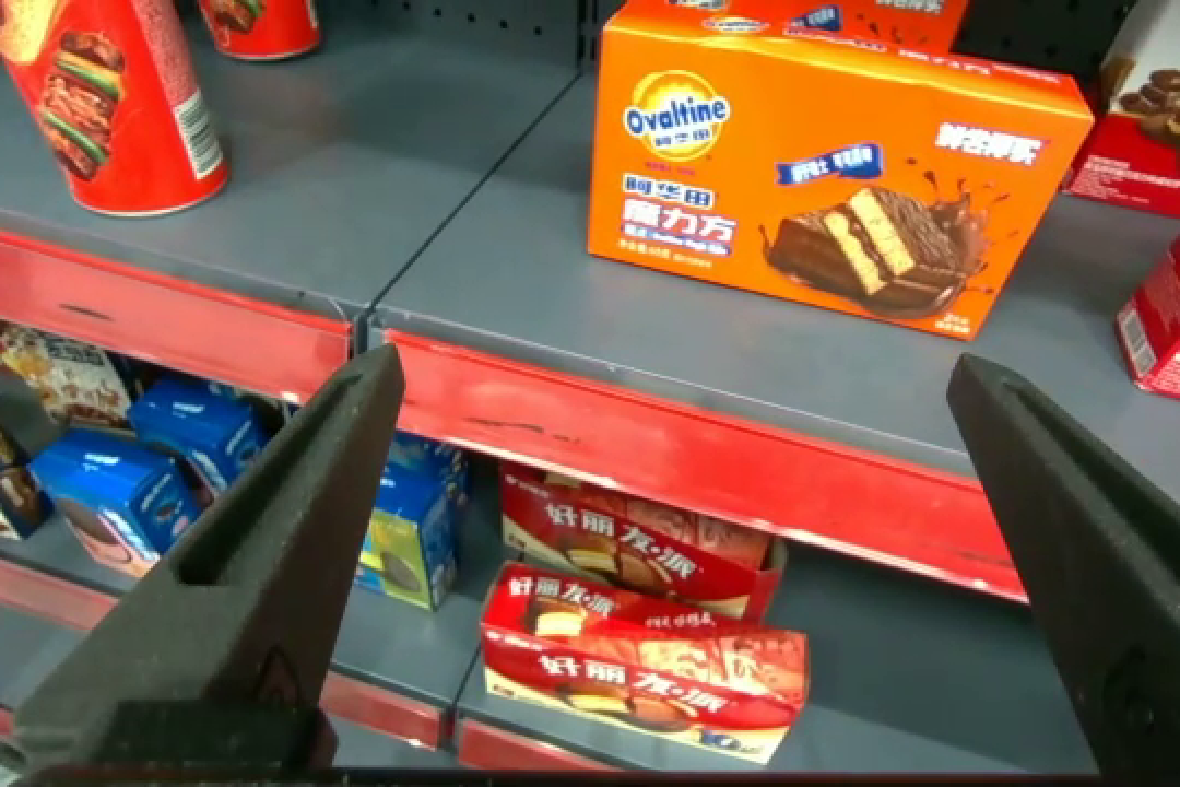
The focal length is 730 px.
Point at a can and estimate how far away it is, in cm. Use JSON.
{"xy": [97, 57], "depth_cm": 28.2}
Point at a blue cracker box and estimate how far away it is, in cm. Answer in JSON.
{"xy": [116, 484], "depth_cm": 55.5}
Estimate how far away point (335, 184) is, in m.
0.365
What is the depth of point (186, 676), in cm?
6.5
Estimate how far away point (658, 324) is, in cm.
30.9
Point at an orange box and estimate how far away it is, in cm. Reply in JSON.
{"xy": [831, 167], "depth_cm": 28.4}
